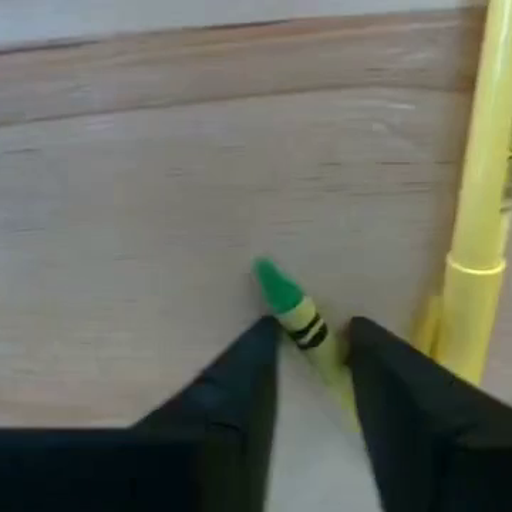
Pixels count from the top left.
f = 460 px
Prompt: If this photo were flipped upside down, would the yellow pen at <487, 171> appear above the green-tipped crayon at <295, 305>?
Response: No.

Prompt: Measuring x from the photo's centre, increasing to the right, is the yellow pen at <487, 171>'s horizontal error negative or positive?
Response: Positive.

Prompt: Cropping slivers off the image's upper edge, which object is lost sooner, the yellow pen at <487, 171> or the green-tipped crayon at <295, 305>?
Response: The yellow pen.

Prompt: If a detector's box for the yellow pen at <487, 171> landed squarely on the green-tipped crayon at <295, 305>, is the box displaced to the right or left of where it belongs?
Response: Left.

